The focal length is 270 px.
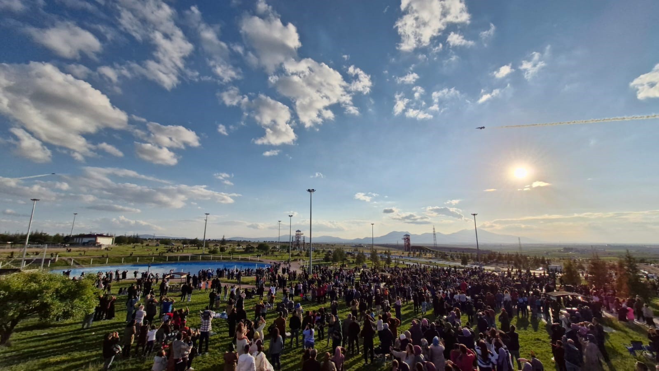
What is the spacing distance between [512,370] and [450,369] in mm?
3521

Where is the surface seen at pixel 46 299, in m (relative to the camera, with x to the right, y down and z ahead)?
(-12.38, 4.97, 11.77)

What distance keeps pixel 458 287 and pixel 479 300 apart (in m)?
5.81

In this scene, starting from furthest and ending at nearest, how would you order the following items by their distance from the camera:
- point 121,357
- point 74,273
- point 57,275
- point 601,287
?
point 74,273, point 601,287, point 57,275, point 121,357

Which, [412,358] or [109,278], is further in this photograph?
[109,278]

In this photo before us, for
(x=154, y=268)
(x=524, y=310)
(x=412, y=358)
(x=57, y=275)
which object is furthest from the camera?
(x=154, y=268)

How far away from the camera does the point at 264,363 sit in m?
7.10

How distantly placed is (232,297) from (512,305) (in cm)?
1808

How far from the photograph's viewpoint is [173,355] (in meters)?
7.75

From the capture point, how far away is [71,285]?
43.4 feet

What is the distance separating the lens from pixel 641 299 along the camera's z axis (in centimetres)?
2119

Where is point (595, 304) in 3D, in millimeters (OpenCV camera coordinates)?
(15528, 6940, 15695)

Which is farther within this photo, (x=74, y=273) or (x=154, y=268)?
(x=154, y=268)

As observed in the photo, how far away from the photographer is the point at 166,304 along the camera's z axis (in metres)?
14.2

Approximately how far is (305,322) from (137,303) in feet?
39.1

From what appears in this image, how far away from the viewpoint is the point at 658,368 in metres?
6.86

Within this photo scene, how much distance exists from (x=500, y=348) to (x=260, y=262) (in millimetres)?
48658

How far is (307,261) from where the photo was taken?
56469 mm

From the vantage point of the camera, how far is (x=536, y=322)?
15.6m

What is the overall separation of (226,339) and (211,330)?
2.79ft

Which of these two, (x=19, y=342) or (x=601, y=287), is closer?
(x=19, y=342)

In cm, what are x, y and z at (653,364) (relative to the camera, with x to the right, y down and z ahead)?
(1236, 682, 1024)

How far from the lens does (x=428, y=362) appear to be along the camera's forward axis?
21.2 feet
